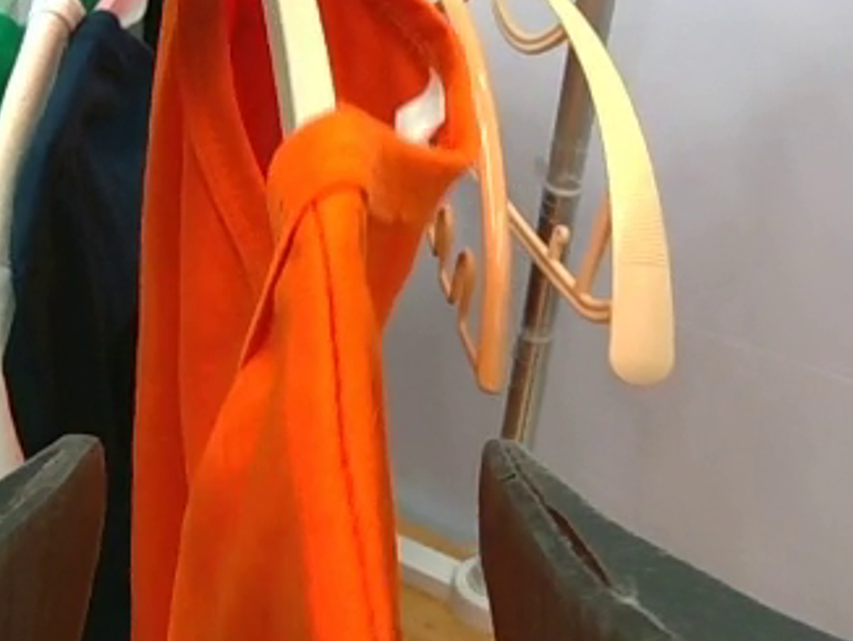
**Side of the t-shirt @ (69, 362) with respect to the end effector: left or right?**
Left.

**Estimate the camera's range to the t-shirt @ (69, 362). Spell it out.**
Forty centimetres.

